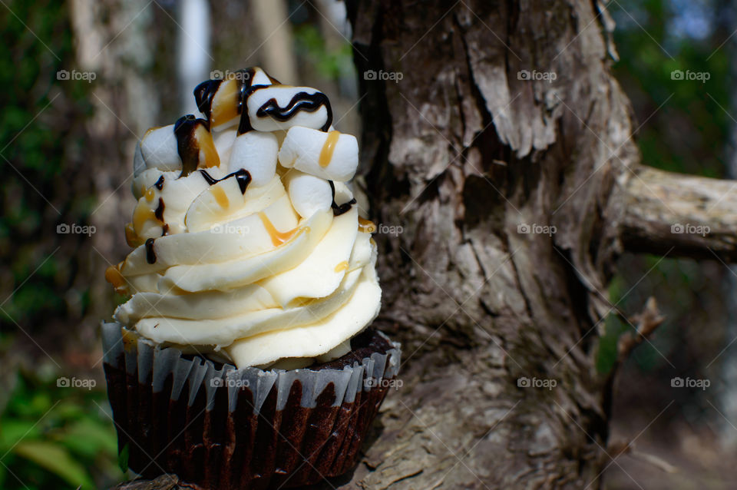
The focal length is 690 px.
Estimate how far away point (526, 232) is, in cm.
22.8
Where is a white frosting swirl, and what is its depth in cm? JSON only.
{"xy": [246, 263], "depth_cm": 15.8}
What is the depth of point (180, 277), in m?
0.16
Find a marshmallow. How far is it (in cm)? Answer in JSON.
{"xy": [285, 108], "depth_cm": 16.5}
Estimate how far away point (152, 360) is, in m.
0.17
